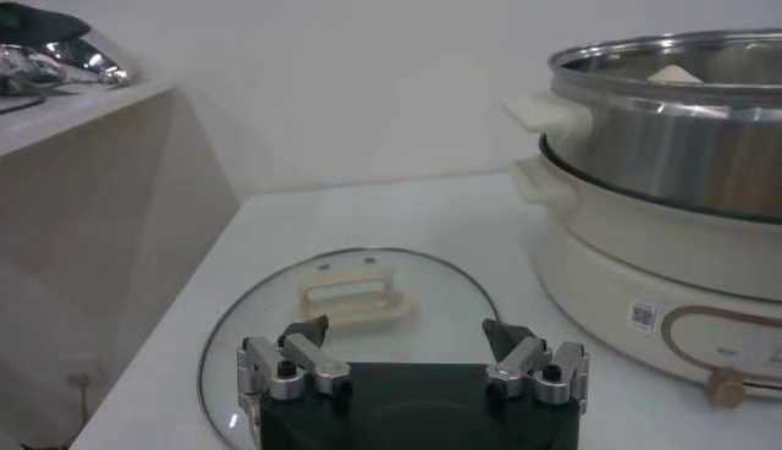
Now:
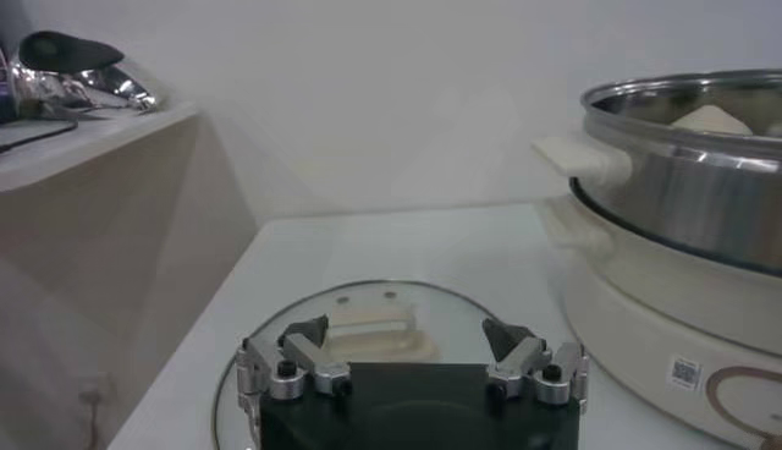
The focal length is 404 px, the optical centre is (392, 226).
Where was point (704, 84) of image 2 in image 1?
[666, 46]
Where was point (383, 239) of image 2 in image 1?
[363, 209]
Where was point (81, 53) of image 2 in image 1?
[44, 24]
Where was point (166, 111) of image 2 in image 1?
[139, 86]
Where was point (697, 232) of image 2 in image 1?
[651, 181]
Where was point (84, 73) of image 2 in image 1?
[50, 46]
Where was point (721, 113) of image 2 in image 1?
[682, 71]
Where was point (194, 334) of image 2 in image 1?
[178, 305]
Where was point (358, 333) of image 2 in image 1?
[338, 294]
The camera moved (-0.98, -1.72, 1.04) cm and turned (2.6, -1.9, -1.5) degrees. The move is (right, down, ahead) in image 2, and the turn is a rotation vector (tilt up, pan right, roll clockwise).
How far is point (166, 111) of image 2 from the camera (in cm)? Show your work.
In image 1: (139, 86)
Lens distortion: small
Corrected for the turn = (139, 86) rotated by (-2.6, 1.9, 1.5) degrees = (164, 103)
Shift in y = 103 - 111 = -8 px, too small to triangulate
Estimated depth ~ 57.4 cm
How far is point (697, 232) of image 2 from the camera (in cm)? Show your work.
In image 1: (651, 181)
Lens distortion: small
Corrected for the turn = (651, 181) rotated by (-2.6, 1.9, 1.5) degrees = (670, 206)
Shift in x = 670 - 697 = -27 px
Pixels from centre = 670 - 392 = 278 px
Depth = (focal length * move right - pixels from centre * move ahead) / shift = (404 * (-0.98) - 278 * 1.04) / (-27) = (-395.92 - 289.12) / (-27) = -685.04 / (-27) = 25.4 cm
